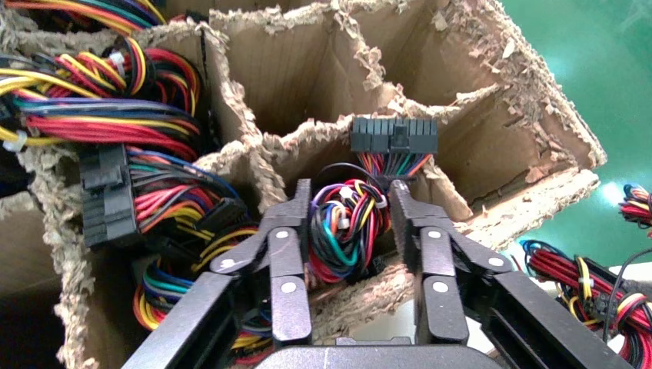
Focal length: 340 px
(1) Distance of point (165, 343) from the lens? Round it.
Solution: I'd estimate 7 cm.
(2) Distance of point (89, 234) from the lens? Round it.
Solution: I'd estimate 14 cm.
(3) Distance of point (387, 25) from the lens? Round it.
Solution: I'd estimate 26 cm.
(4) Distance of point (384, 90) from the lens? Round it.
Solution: I'd estimate 21 cm.
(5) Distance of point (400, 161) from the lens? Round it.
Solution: I'd estimate 19 cm.
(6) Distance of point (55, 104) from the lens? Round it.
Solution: I'd estimate 15 cm.
